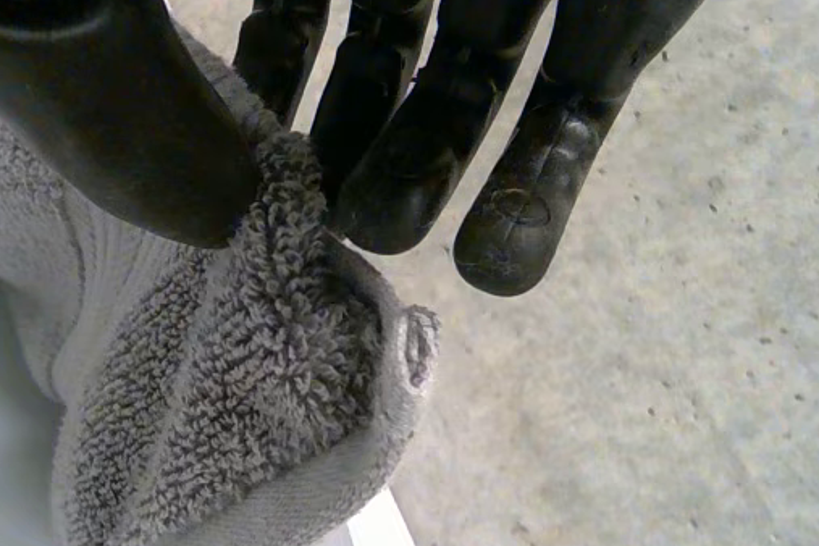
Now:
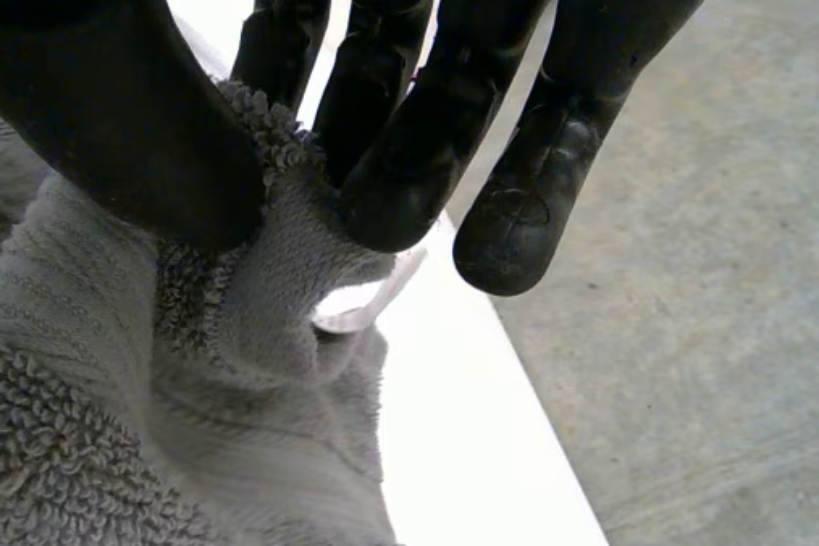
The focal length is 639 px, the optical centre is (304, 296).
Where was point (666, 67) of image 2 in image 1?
out of view
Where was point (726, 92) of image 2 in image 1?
out of view
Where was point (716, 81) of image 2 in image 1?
out of view
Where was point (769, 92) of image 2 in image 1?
out of view
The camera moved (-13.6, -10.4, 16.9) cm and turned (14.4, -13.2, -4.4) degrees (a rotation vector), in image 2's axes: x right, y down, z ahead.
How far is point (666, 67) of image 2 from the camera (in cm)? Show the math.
In image 1: out of view, so can't triangulate
Depth ≈ 66.4 cm
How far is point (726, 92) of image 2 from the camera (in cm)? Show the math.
In image 1: out of view, so can't triangulate
Depth ≈ 61.7 cm
